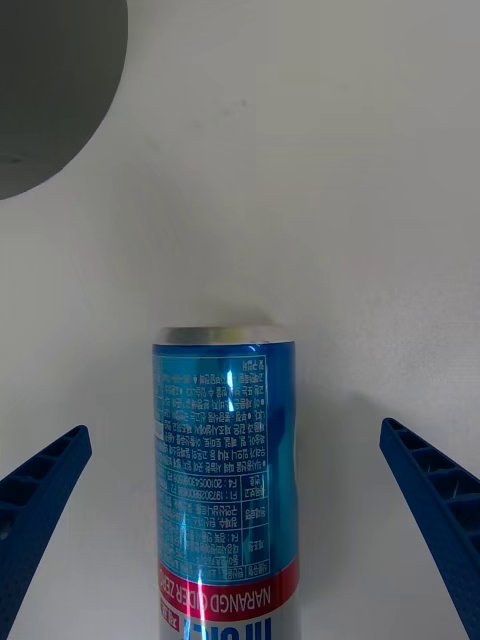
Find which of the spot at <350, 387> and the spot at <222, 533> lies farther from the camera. the spot at <350, 387>
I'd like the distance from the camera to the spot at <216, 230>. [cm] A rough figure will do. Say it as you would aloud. eighteen centimetres
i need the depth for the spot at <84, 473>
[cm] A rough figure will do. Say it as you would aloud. eighteen centimetres
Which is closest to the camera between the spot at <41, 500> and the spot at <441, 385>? the spot at <41, 500>
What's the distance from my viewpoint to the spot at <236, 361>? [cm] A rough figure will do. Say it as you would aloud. twelve centimetres
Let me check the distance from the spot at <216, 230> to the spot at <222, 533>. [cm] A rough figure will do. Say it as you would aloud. twelve centimetres
